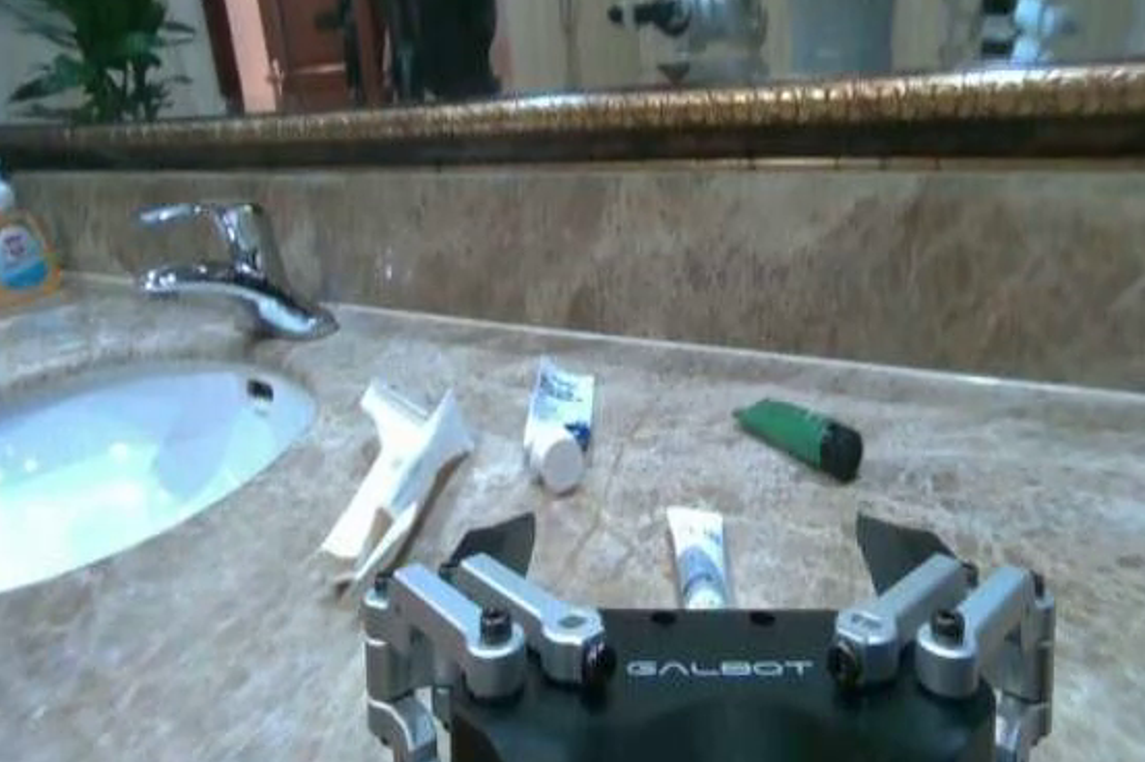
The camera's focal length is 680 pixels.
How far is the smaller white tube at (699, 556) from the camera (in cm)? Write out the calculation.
Physical size ≈ 2.9 cm
Endpoints: (674, 559), (726, 553)
Apparent size = √((726 - 674)² + (559 - 553)²) = 52 px
Depth = focal length × physical size / apparent size = 680 × 2.9 / 52 = 37.9 cm
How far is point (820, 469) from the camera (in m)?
0.45
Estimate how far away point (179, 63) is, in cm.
136.3
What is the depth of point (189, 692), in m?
0.33
